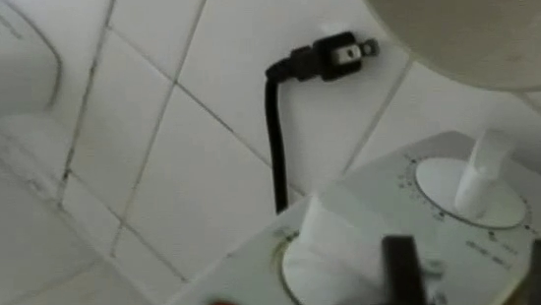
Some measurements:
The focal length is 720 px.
1. Work out how far point 9,137 is from the camera's viewpoint.
514mm, roughly.
2. If I'm looking through this camera, how far away is point 105,65?
Roughly 438mm from the viewpoint.
3. what is distance of point 486,288 to the camera
187mm, roughly.
4. What distance separates point 121,282 from the camera?
It's 473mm away.
5. Quick one: depth of point 101,291?
Its depth is about 461mm.
6. Please verify whether the lens is less than 580mm from point 337,155. Return a boolean.
true
7. what is distance of point 253,158 to the camera
Close to 386mm.
